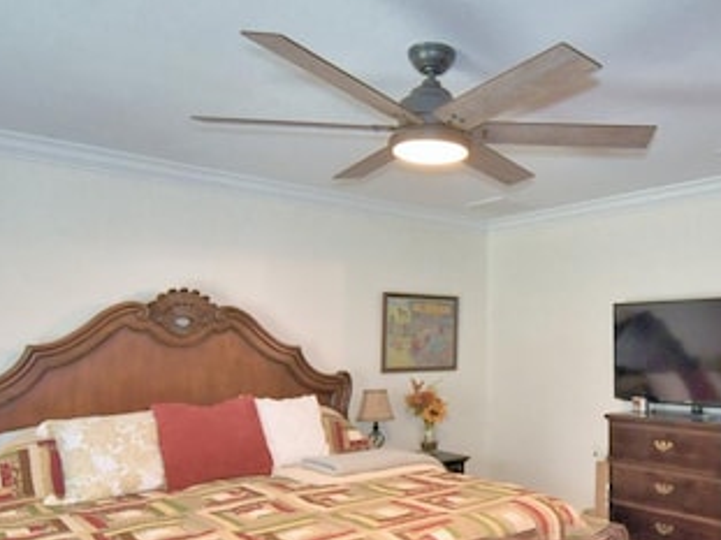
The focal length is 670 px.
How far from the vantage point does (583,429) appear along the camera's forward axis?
4611mm

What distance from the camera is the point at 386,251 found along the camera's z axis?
5.06 metres

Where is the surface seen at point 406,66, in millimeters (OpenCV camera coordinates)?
(193, -751, 2558)

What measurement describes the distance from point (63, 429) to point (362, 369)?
2.00 metres

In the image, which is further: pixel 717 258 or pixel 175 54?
pixel 717 258

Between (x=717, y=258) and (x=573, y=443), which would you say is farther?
(x=573, y=443)

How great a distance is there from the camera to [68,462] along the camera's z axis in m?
3.35

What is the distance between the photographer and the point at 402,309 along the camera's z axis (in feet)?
16.7

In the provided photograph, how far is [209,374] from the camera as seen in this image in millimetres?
4202

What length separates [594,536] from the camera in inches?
105

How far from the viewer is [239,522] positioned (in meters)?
2.67

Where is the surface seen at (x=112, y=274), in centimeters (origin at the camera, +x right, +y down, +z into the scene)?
(-133, 5, 410)

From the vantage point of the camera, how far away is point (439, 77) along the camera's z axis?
2549 millimetres

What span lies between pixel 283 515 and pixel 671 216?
9.93ft

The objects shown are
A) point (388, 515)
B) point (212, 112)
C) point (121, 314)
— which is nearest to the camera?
point (388, 515)

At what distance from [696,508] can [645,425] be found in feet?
1.79

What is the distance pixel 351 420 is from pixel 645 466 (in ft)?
6.76

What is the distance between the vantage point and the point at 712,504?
3.22m

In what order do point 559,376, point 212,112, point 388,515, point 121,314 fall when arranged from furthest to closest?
1. point 559,376
2. point 121,314
3. point 212,112
4. point 388,515

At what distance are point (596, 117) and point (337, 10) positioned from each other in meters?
1.30

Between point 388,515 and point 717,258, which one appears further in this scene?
point 717,258

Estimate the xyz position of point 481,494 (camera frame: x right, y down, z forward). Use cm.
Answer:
(55, 102, 290)

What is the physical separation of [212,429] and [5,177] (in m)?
1.65
